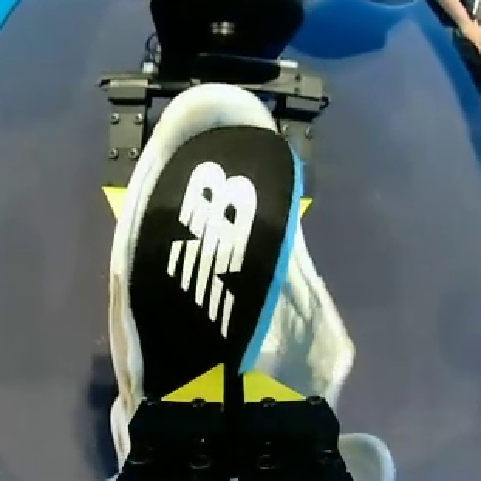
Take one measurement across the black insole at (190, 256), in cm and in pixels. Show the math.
True span ≈ 5.0 cm
Edges: (137, 239), (271, 284)
Span in the image = sqrt((271 - 137)^2 + (284 - 239)^2) = 141 px
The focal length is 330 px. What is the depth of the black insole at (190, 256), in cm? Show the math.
Depth = focal length * true span / span in the image = 330 * 5.0 / 141 = 11.7 cm
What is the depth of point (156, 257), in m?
0.113
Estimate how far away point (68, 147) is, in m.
0.230
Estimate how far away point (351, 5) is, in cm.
34.2
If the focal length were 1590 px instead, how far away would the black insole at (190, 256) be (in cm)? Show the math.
Depth = focal length * true span / span in the image = 1590 * 5.0 / 141 = 56.4 cm
